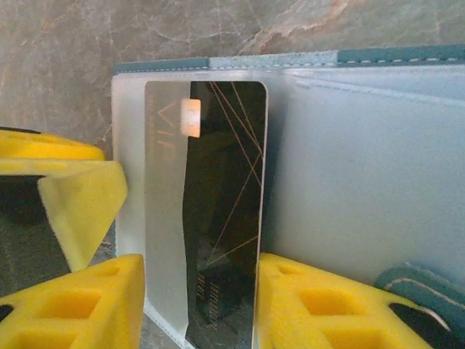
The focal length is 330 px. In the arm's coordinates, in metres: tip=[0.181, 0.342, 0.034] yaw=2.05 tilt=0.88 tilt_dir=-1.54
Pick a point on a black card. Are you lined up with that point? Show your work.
Black card: pixel (224, 199)
Going straight down, the gripper lands at: (210, 263)
Offset right in the picture ≈ 0.005 m
Offset up in the picture ≈ 0.021 m
Picture right, in the arm's axes = (cos(yaw), sin(yaw)) = (cos(2.05), sin(2.05)) = (-0.461, 0.887)
Picture up, in the arm's axes = (-sin(yaw), cos(yaw)) = (-0.887, -0.461)
Move = offset right * picture right + offset up * picture up = 0.005 * (-0.461, 0.887) + 0.021 * (-0.887, -0.461) = (-0.021, -0.005) m
Target = tip + move = (0.181, 0.342) + (-0.021, -0.005) = (0.160, 0.337) m
Distance to move = sqrt((-0.021)^2 + (-0.005)^2) = 0.022 m
Lined up (within 0.02 m)? 0.022 >= 0.02, so no
